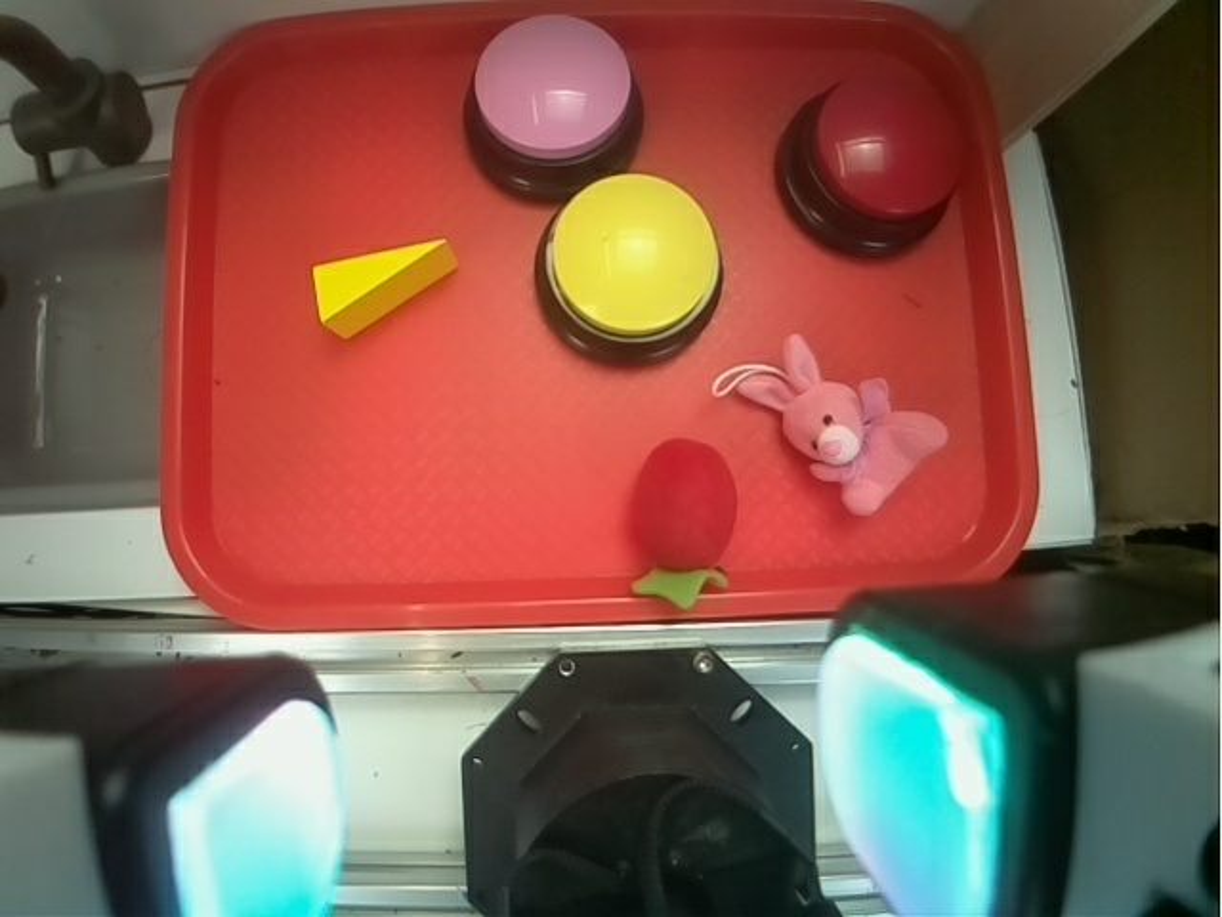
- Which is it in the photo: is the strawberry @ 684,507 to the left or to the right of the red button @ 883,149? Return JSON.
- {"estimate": "left"}
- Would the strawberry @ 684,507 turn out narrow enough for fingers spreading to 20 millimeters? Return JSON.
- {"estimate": false}
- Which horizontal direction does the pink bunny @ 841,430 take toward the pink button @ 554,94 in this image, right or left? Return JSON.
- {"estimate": "left"}
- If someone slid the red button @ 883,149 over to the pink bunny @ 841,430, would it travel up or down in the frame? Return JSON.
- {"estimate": "down"}
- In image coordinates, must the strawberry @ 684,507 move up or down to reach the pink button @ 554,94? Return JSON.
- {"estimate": "up"}
